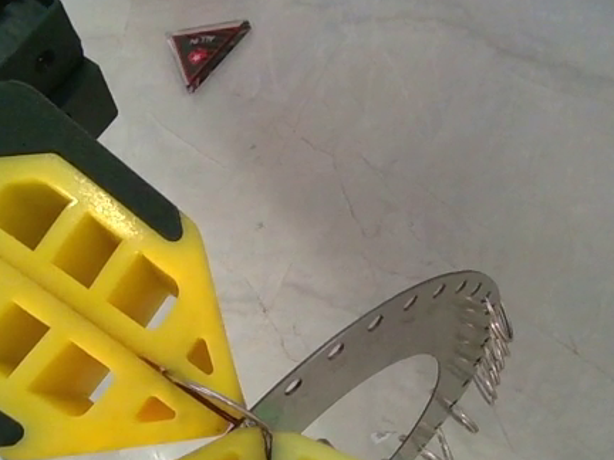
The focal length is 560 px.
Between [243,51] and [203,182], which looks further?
[243,51]

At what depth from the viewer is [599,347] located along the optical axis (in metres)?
0.248

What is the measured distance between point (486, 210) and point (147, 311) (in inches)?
8.95

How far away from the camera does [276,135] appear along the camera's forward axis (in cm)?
36.0

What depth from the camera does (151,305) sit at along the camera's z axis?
106 mm

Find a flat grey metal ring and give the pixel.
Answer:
(410, 334)

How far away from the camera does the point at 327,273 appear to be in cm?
30.1

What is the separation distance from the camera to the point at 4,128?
89 mm

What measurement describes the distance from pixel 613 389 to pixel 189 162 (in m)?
0.268

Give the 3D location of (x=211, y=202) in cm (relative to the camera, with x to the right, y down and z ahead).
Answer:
(-6.0, -1.7, 34.8)

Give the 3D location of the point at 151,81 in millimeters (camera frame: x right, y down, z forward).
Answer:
(-119, -114, 423)

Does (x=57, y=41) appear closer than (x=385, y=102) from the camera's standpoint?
Yes

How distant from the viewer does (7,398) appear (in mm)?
85

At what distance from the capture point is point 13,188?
0.292 ft

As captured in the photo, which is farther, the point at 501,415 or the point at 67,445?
the point at 501,415

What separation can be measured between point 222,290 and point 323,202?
0.252ft

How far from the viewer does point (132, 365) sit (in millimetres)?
94

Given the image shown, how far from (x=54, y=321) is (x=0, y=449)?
0.075 ft
